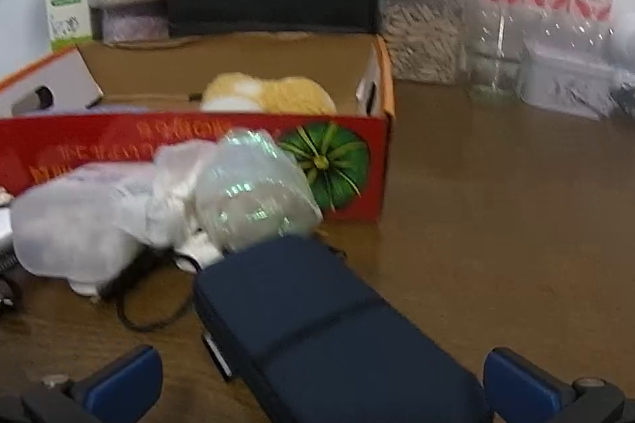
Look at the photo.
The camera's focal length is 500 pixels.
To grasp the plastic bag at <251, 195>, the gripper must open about 5.7 cm.
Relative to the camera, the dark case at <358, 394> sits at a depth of 16.9 cm.
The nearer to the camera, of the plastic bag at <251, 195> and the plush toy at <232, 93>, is the plastic bag.
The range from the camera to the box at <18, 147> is 28.6 cm.
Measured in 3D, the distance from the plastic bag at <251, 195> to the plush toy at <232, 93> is 13.8 cm.
